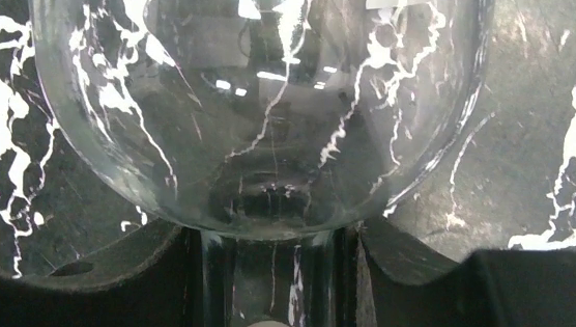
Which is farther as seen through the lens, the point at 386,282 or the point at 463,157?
the point at 463,157

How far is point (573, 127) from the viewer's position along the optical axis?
0.137 metres

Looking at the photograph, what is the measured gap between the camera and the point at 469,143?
14.3 centimetres

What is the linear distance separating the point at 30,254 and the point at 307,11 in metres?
0.166

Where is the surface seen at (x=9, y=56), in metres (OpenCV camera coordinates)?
(-0.100, -0.038, 0.160)

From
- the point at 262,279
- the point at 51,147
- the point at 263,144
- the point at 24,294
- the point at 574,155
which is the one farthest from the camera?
the point at 51,147

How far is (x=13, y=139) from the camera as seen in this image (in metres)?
0.168

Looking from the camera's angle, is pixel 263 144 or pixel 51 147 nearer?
pixel 263 144

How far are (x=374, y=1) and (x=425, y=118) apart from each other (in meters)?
0.023

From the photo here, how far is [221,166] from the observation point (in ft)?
0.249

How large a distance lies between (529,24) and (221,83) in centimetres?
10.9

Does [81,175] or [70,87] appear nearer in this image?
[70,87]

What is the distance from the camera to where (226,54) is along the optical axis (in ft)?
0.215

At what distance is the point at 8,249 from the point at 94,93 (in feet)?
0.456

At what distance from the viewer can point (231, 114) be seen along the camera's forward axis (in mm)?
69

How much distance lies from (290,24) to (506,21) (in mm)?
98

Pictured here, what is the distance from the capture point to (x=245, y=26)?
0.209ft

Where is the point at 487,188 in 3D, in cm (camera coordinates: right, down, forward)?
(6.5, 0.8, 14.6)

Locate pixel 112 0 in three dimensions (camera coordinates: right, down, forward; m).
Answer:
(-0.027, -0.025, 0.068)

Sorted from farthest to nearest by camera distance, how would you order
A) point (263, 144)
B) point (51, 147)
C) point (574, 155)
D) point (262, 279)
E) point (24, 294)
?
point (51, 147), point (574, 155), point (262, 279), point (263, 144), point (24, 294)

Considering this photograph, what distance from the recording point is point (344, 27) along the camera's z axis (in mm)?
65

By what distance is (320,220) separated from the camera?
3.26 inches
